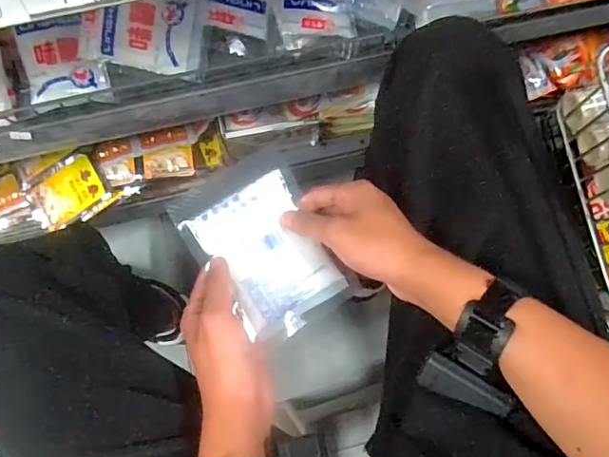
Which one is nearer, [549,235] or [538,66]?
[549,235]

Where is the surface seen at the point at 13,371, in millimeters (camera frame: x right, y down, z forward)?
(-243, 120, 450)

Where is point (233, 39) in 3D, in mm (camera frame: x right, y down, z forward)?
(-79, -210, 582)

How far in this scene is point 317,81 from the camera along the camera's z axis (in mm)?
614

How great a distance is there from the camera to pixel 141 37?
0.561m

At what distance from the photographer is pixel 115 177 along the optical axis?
766 millimetres

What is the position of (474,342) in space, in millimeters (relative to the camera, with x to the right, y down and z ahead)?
(127, 85, 401)

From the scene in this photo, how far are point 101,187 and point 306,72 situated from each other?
0.351m

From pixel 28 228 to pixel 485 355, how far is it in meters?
0.753

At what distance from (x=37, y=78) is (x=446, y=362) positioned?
506 millimetres

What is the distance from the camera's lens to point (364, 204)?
0.428 metres

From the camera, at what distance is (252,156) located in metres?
0.850

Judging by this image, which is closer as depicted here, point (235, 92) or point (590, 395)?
point (590, 395)

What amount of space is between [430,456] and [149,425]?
0.864ft

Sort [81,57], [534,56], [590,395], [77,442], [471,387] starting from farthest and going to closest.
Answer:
[534,56] > [81,57] > [77,442] > [471,387] > [590,395]

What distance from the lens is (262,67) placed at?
0.600m

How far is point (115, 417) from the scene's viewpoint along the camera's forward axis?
19.36 inches

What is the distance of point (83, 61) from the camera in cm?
56.6

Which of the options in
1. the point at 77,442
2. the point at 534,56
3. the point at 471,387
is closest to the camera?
the point at 471,387

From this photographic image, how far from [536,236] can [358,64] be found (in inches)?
11.37

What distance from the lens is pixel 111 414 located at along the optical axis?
1.608 feet

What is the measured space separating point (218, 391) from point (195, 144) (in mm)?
465

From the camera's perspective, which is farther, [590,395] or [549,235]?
[549,235]
